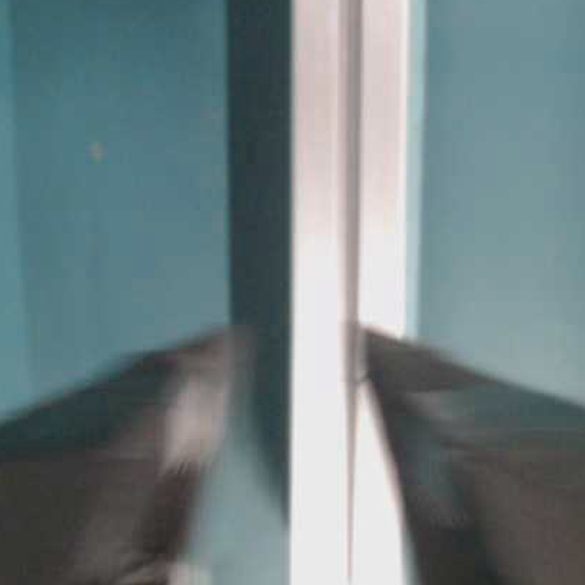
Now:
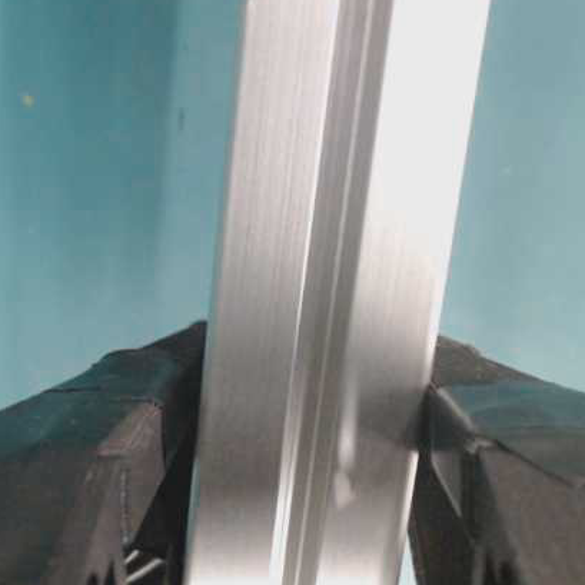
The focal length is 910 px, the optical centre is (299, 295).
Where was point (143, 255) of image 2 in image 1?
[208, 296]
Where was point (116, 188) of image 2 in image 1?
[173, 228]
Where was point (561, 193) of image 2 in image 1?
out of view
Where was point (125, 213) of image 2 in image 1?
[185, 254]
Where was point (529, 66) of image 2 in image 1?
out of view
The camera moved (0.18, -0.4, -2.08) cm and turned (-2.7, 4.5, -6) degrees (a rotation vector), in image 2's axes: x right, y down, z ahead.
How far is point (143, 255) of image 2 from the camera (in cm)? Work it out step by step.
In image 1: (208, 296)
Lens distortion: small
With the camera's turn undone = (208, 296) rotated by (2.7, -4.5, 6) degrees = (138, 240)
Disparity in y = 240 − 255 = -15 px
Pixels from centre = 240 − 295 = -55 px
Depth = (focal length × move down − pixels from centre × move ahead) ÷ disparity = (910 × (-0.4) − (-55) × (-2.08)) ÷ (-15) = (-364 − 114.4) ÷ (-15) = -478.4 ÷ (-15) = 31.9 cm
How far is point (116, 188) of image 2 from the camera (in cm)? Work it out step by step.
In image 1: (173, 228)
Lens distortion: small
With the camera's turn undone = (173, 228) rotated by (2.7, -4.5, 6) degrees = (109, 167)
Disparity in y = 167 − 188 = -21 px
Pixels from centre = 167 − 295 = -128 px
Depth = (focal length × move down − pixels from centre × move ahead) ÷ disparity = (910 × (-0.4) − (-128) × (-2.08)) ÷ (-21) = (-364 − 266.24) ÷ (-21) = -630.24 ÷ (-21) = 30.0 cm
